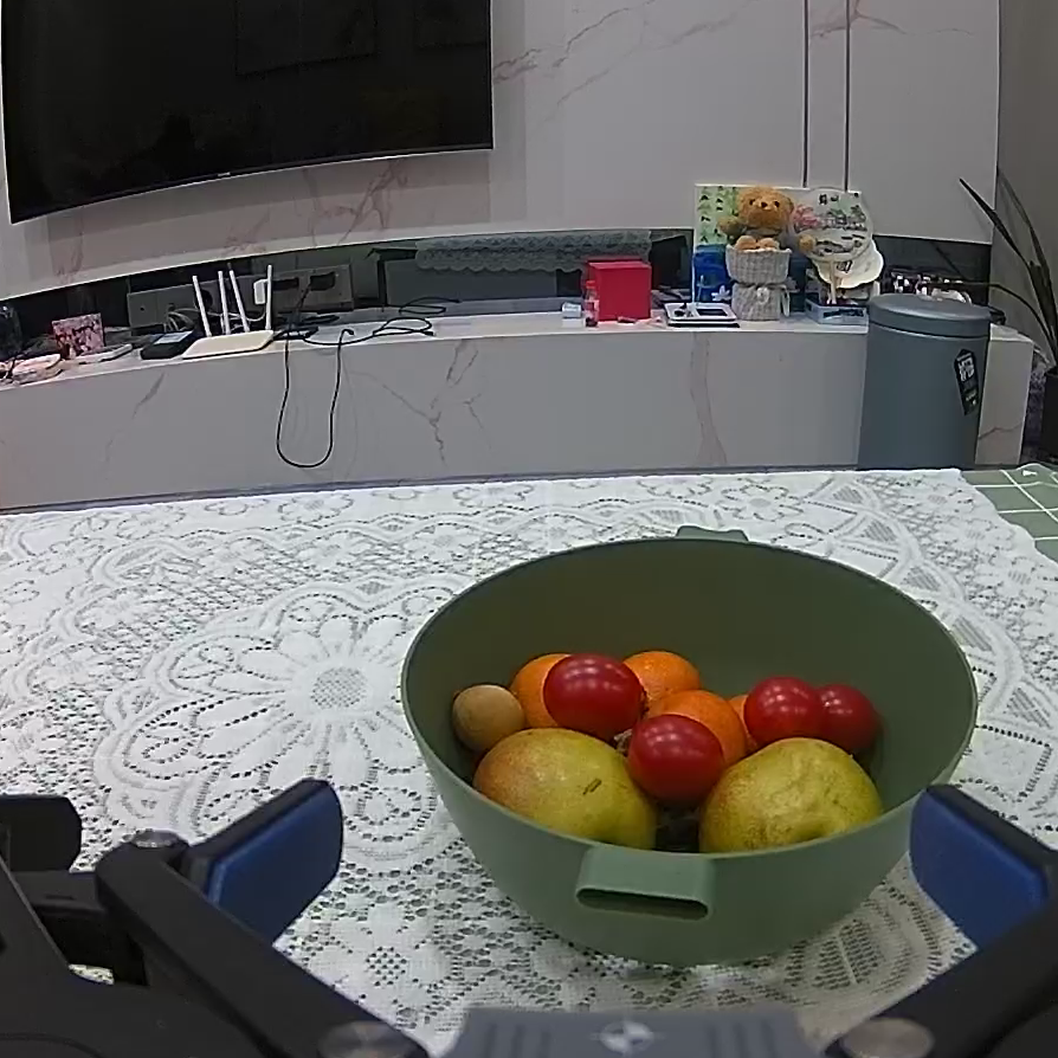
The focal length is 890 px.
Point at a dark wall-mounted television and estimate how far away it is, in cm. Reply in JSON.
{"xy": [303, 19], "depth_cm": 154.7}
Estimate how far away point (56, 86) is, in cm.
152.1
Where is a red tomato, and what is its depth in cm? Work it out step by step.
Position in the image: (672, 752)
Edge pixels: (631, 737), (716, 780)
Size in pixels = sqrt((716 - 631)**2 + (780 - 737)**2) = 95 px
True size ~ 3.2 cm
Depth = focal length * true size / size in pixels = 890 * 3.2 / 95 = 30.0 cm
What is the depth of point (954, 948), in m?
0.28
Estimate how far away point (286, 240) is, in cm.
184.2
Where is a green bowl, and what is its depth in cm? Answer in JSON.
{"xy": [750, 612], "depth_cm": 38.3}
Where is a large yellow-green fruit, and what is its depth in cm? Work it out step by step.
Position in the image: (797, 788)
Edge pixels: (701, 812), (866, 773)
Size in pixels = sqrt((866 - 701)**2 + (812 - 773)**2) = 170 px
True size ~ 5.5 cm
Depth = focal length * true size / size in pixels = 890 * 5.5 / 170 = 28.8 cm
